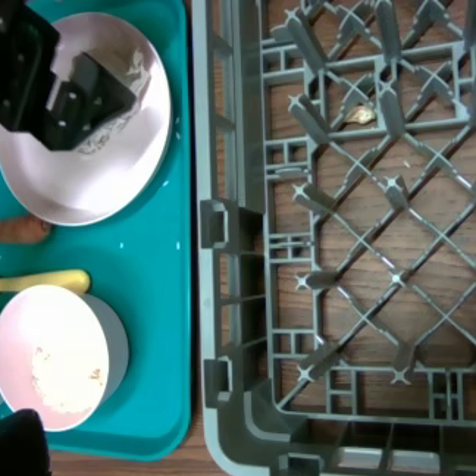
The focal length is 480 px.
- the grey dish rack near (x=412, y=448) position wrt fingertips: right 9 cm, then down 16 cm, then forward 15 cm
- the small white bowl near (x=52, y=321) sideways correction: left 19 cm
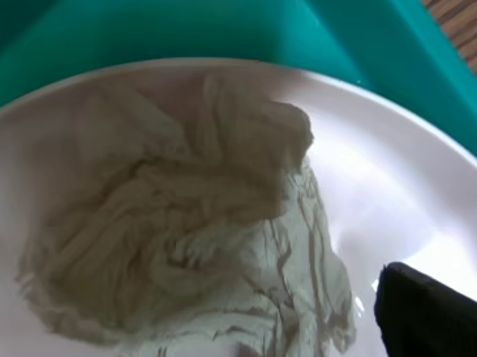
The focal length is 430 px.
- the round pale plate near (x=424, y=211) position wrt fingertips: right 6 cm, then up 1 cm, then forward 2 cm
